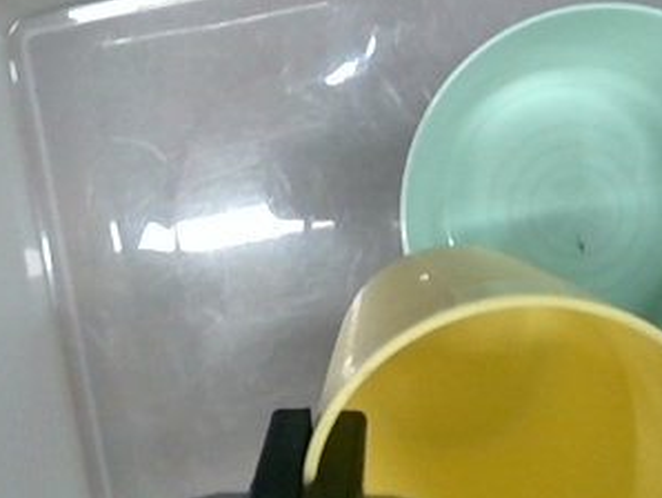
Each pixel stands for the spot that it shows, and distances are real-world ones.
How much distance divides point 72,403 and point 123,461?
0.086ft

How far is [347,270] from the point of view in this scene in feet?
0.969

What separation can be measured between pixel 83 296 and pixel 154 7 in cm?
10.2

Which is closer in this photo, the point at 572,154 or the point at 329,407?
the point at 329,407

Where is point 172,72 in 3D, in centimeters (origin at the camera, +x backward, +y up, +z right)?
(-29.5, 6.1, -5.5)

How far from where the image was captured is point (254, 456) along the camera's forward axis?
0.302m

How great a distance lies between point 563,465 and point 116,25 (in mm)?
203

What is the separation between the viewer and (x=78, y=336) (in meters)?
0.302

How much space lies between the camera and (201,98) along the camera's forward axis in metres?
0.295

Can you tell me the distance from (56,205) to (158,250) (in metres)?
0.039

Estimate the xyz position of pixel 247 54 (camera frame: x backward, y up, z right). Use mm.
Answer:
(-293, 67, -29)

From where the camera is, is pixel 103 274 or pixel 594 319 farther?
pixel 103 274

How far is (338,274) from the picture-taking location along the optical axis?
295 millimetres

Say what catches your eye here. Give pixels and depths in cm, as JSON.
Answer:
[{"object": "bowl", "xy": [607, 183], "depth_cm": 28.9}]

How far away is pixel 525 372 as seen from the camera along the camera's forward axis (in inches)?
8.35

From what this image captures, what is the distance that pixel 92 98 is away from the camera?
0.297 metres

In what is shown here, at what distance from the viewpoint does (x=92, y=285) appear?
301 millimetres

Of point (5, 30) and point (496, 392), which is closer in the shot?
point (496, 392)
